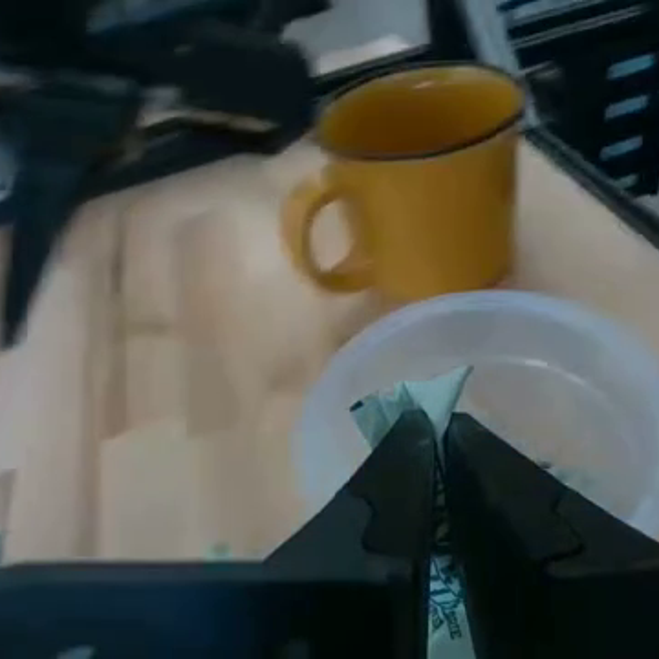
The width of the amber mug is 10.0 cm.
